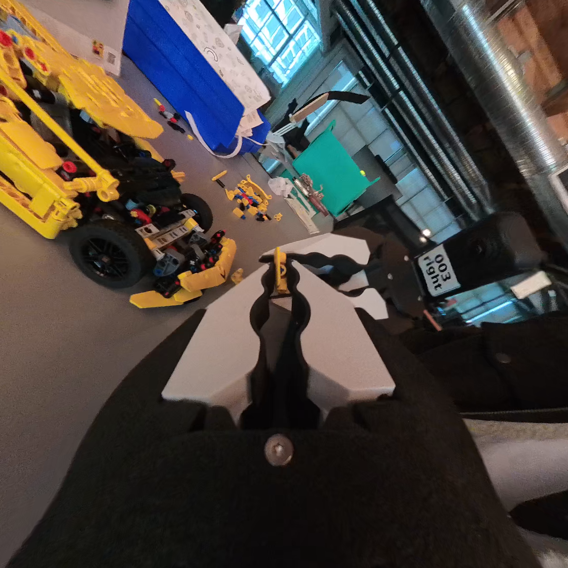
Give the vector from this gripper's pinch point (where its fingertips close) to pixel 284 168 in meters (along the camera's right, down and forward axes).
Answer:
(0.001, -0.547, 1.002)

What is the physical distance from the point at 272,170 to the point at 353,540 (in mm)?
1192

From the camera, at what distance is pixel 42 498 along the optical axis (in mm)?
92

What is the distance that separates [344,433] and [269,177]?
81.5 cm

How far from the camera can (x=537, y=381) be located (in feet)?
0.80

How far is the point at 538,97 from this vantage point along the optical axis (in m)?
2.97

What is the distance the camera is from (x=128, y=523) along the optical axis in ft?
0.13

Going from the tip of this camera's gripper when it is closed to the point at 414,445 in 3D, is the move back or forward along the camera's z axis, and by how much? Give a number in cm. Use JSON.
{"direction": "back", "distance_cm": 9.9}

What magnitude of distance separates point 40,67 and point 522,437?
0.45 m

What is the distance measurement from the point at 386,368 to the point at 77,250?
175 mm

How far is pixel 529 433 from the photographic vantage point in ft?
0.71

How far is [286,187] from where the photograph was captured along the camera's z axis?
0.72 m

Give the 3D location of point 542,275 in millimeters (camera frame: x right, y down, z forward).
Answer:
(3106, -105, 2868)

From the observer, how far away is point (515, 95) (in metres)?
2.56

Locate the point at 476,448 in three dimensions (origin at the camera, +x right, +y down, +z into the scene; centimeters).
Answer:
(4.3, 3.7, 5.4)

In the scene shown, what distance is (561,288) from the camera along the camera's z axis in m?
4.17

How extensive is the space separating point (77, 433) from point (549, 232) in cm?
591.5

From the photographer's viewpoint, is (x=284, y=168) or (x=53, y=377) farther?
(x=284, y=168)

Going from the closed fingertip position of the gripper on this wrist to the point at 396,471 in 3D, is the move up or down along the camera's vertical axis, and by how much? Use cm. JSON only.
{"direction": "down", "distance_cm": 5.1}

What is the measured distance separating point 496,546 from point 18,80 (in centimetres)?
25.7

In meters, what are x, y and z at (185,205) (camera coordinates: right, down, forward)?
(-0.094, -0.075, 0.227)

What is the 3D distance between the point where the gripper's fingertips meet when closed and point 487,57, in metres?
3.92

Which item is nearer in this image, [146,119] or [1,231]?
[1,231]

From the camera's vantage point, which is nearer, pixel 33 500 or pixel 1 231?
pixel 33 500

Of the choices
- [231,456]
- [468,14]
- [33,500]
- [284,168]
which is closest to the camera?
[231,456]

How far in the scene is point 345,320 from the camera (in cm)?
8.9

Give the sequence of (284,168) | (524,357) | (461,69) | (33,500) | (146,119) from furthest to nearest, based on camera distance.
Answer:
(461,69), (284,168), (524,357), (146,119), (33,500)
